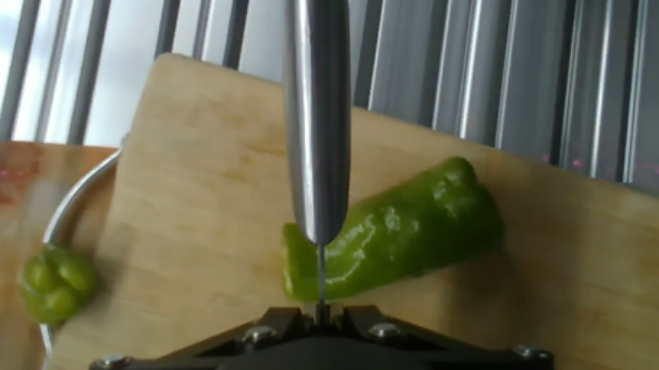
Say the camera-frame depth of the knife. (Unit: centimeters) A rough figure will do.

15 centimeters from the camera.

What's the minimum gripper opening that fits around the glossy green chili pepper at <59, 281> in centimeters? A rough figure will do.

Around 4 centimeters across.

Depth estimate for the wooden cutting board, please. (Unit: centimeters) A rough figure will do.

The camera is 36 centimeters from the wooden cutting board.

